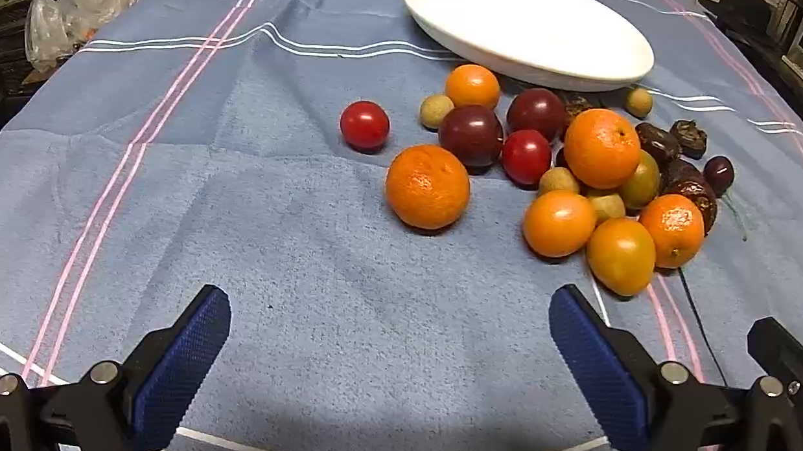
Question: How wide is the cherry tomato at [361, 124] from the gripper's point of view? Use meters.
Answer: 0.030

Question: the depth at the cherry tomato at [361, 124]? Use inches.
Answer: 9.2

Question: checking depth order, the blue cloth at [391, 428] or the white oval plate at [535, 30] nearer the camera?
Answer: blue cloth

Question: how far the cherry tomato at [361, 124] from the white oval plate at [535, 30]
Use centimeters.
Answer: 25.4

